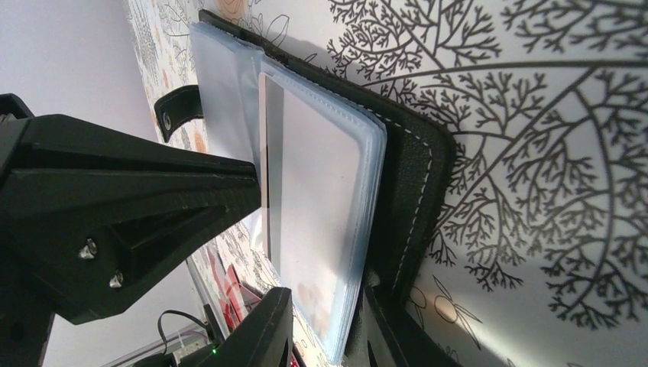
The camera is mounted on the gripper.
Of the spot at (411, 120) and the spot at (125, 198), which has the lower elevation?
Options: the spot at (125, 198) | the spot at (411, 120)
the spot at (411, 120)
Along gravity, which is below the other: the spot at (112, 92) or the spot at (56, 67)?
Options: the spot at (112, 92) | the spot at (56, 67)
the spot at (112, 92)
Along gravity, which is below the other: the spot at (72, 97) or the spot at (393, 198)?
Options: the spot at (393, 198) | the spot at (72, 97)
the spot at (393, 198)
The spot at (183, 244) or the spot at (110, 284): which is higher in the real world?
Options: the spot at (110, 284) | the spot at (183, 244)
the spot at (110, 284)
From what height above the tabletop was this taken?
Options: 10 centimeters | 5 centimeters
5 centimeters
